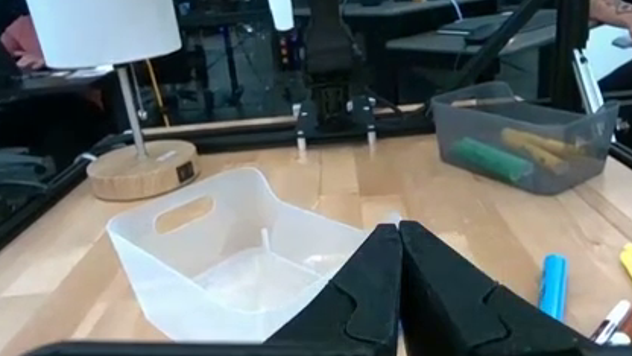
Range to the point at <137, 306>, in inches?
Approximately 17 in.
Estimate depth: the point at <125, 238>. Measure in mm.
Approximately 391 mm.
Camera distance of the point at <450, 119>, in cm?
Approximately 61 cm.
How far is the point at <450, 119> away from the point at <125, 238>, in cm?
Approximately 40 cm.
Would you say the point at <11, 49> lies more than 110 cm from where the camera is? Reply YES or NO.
YES.
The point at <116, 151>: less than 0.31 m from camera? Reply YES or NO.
NO.
